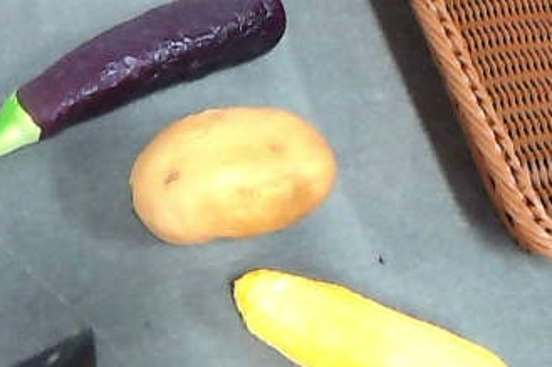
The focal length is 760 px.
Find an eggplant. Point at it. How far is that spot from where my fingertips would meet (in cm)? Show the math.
Where the fingertips would meet: pixel (355, 352), depth ≈ 13.3 cm
Eggplant: pixel (138, 54), depth ≈ 38.0 cm
Ahead = object depth - fingertip depth = 38.0 - 13.3 = 24.7 cm
Right of the fingertips ≈ -10.8 cm
Down from the fingertips ≈ -9.9 cm
Distance = √(ahead² + right² + down²) = √(24.7² + (-10.8)² + (-9.9)²) = 28.7 cm
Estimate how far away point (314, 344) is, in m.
0.33
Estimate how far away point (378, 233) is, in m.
0.40
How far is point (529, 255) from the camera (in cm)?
41.4
